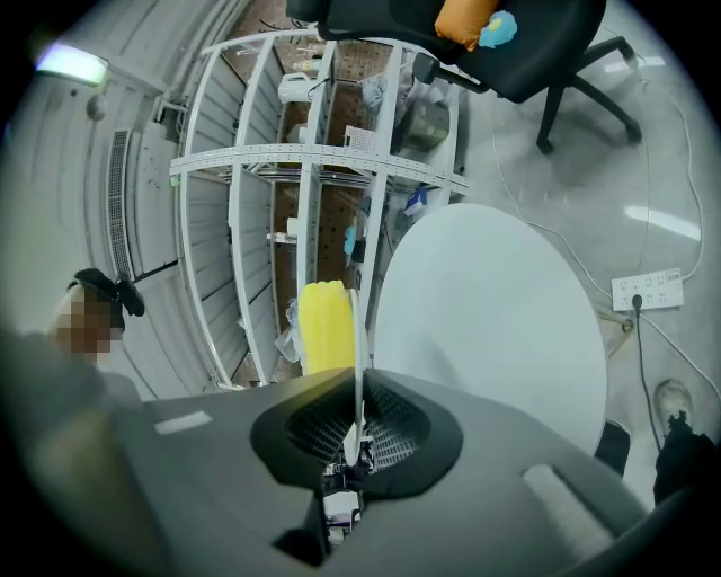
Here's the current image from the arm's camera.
> How much farther away does point (246, 358) sit than the table at pixel (496, 303), in metres? Digits only.
2.130
> How much farther away does point (212, 242) sit than point (348, 166), in metres? Digits only.
0.353
> How much farther away does point (343, 215) sit than point (234, 185), in metres? Digits only.
0.823
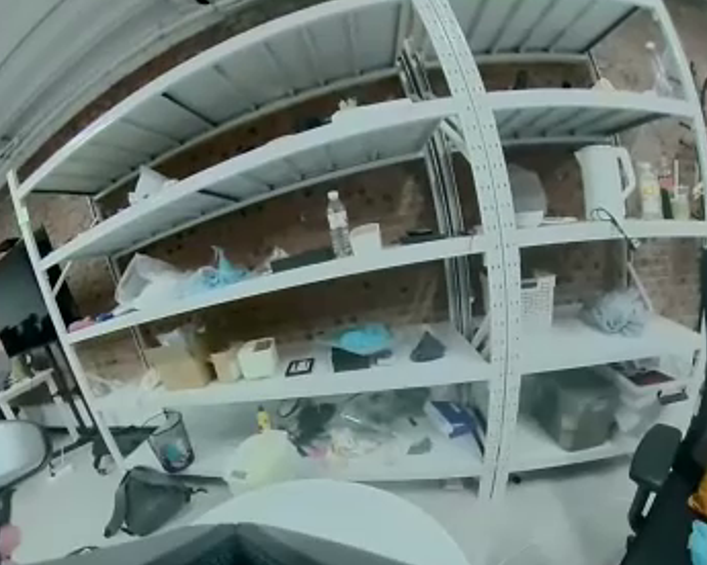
> How much farther away does point (13, 146) sit than the table at pixel (357, 516), in metres? Digits only.
1.249
> How much farther away does point (439, 209) sit than point (488, 424), in metres? Digits only.
0.541
> How much farther away does point (70, 222) sit than point (212, 488), in metres? Digits only.
0.545
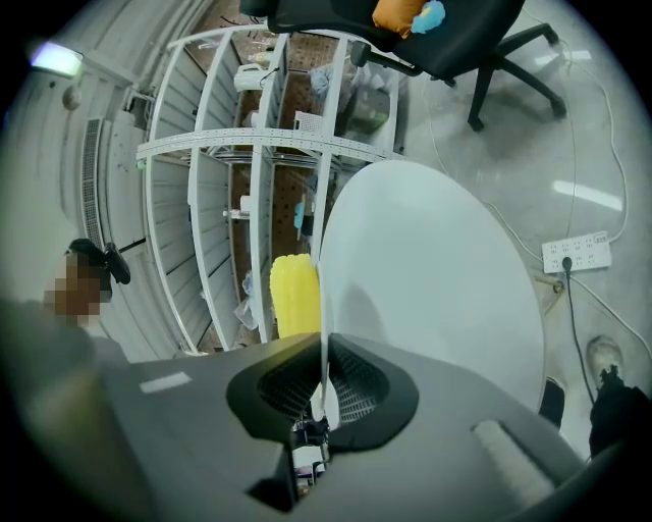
> How much farther away does point (233, 238) sit than point (285, 158), in metres? Digits only.
0.296
> How much farther away does point (232, 268) sit than point (255, 325), in metres? Digits only.
0.330
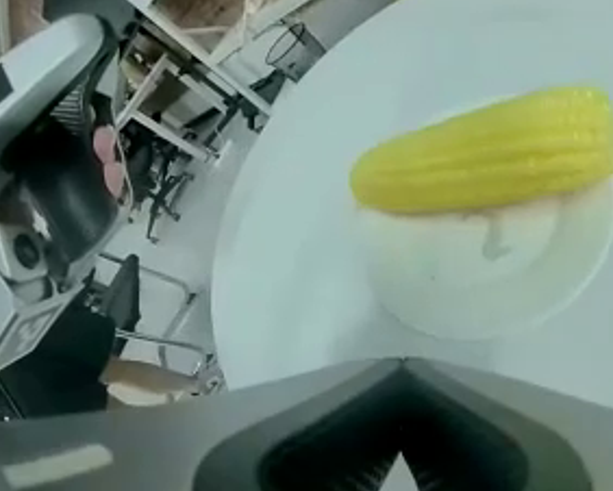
> How much farther away does point (133, 146) sit than the corn at pixel (488, 153), in metres? Digits only.
3.080
> How much farther away does point (351, 16) sit than point (435, 196), in metres? Digits only.
1.462
